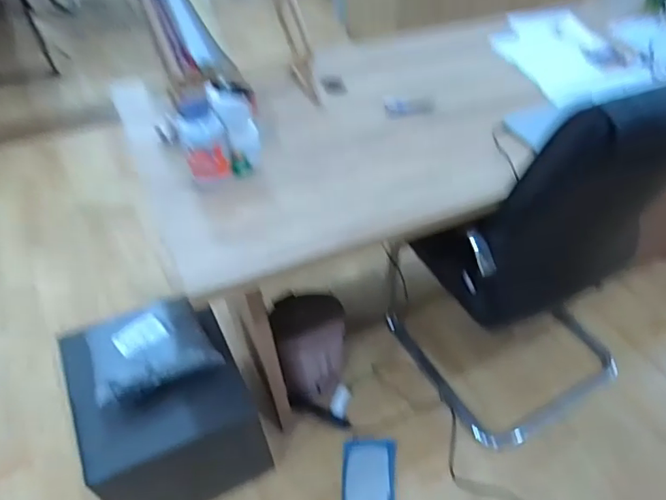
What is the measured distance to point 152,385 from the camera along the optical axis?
117.9 centimetres

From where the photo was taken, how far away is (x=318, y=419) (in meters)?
1.468

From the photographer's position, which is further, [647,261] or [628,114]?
[647,261]

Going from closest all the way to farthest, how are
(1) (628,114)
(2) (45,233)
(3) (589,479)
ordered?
(1) (628,114) < (3) (589,479) < (2) (45,233)

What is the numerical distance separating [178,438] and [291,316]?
457 mm

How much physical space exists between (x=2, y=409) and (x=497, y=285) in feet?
4.581

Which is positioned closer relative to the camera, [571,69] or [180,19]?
[180,19]

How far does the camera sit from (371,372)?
5.297ft

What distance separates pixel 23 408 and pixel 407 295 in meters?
1.109

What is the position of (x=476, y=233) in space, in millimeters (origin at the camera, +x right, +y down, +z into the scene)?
(320, -35, 1108)

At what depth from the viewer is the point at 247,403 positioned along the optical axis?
1.319m

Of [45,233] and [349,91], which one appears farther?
[45,233]

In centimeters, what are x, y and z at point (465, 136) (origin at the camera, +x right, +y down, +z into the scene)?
(35.2, -29.0, 133.8)

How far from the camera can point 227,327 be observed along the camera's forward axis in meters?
1.384

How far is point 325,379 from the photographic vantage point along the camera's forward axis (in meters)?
1.482

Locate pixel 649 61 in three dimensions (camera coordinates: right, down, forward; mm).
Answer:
(905, -539, 1405)

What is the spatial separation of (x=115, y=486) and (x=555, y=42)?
5.592ft

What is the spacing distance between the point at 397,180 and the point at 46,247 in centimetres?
139.9

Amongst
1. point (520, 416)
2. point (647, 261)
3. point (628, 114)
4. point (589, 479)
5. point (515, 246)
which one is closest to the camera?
point (628, 114)

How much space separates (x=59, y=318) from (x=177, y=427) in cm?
81.2

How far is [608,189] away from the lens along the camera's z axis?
858mm

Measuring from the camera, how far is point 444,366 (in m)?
1.524

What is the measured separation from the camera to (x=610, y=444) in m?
1.354
